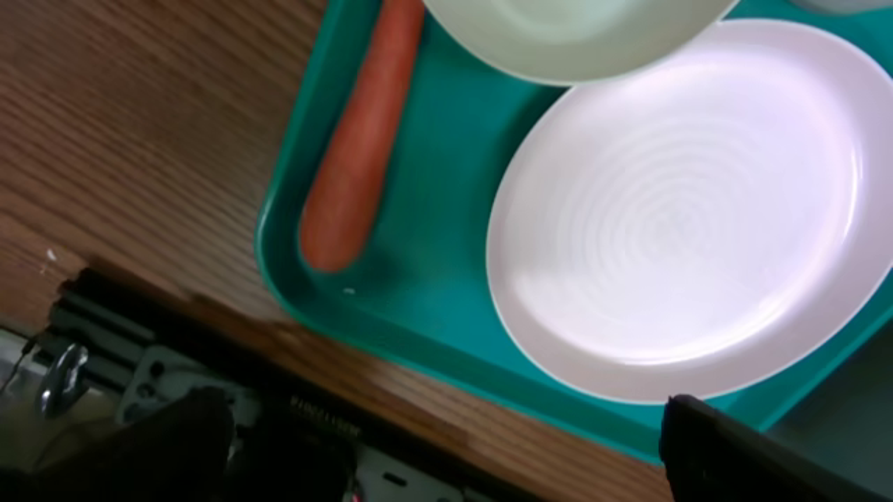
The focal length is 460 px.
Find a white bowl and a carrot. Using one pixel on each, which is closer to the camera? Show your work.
White bowl: at (563, 42), depth ≈ 17.4 cm
Carrot: at (349, 183), depth ≈ 19.5 cm
Comparison: 17.4 < 19.5
Closer: white bowl
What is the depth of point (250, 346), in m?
0.263
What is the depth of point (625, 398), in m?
0.246
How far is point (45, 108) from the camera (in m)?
0.207
